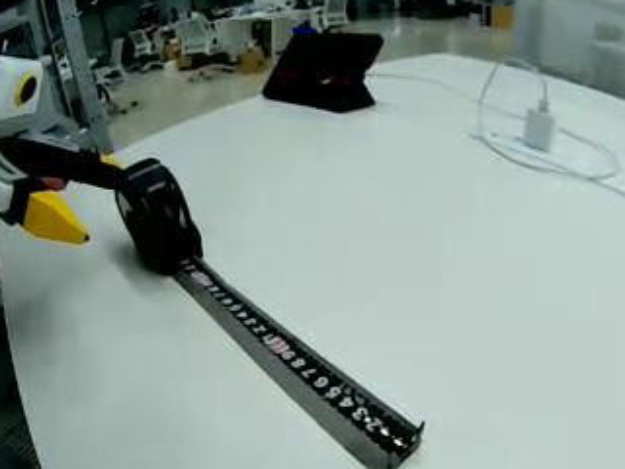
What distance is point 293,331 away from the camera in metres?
0.265

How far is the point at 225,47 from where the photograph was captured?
4037 mm

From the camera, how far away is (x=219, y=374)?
0.240m

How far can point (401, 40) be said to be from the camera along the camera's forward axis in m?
4.396

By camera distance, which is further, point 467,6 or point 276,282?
point 467,6

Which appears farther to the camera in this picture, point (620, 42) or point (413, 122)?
point (620, 42)

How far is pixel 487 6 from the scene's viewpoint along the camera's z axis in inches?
195.20

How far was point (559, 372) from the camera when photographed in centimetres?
21.2

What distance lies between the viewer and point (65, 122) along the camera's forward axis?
1028 mm

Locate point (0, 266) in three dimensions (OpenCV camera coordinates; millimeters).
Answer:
(-366, 26, 385)

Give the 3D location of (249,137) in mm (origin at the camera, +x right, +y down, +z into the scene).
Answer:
(-90, -139, 576)

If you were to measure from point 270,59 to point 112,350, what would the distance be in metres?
4.364

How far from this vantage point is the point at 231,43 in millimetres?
4033

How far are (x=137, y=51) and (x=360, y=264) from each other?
15.956 feet

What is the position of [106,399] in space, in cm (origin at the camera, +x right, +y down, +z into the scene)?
(-13.3, 10.2, 22.6)

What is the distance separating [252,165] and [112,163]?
0.193 meters

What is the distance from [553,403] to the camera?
0.639ft

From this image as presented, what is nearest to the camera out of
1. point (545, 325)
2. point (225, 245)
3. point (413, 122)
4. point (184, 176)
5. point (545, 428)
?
point (545, 428)

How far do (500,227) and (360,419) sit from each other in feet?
0.765

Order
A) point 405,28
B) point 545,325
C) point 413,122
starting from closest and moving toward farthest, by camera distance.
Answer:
point 545,325 → point 413,122 → point 405,28

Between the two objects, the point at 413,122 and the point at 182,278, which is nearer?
the point at 182,278

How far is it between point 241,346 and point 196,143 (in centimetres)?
41.4

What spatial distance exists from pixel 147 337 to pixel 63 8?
0.930 meters
